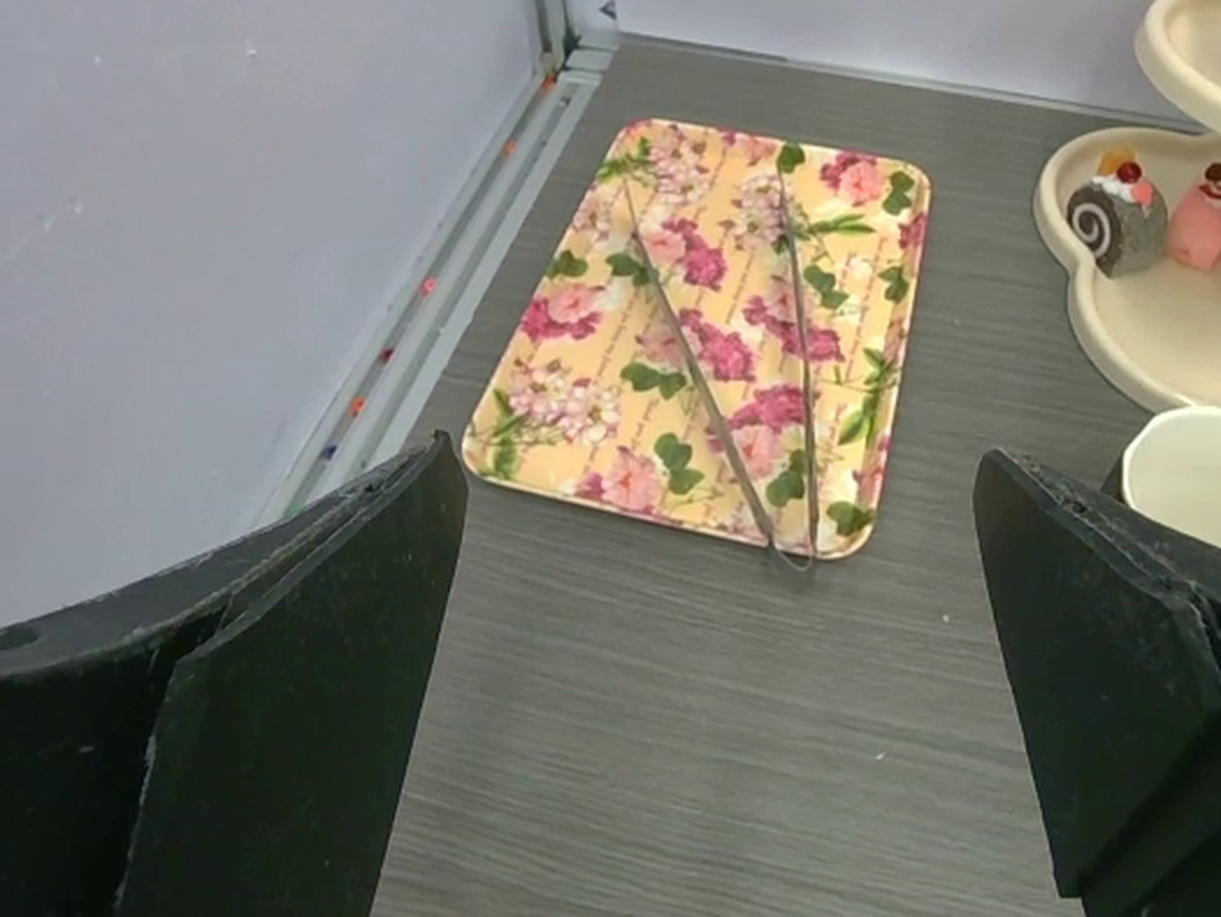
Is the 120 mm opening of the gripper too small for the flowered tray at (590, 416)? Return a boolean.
true

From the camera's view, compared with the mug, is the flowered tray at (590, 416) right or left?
left

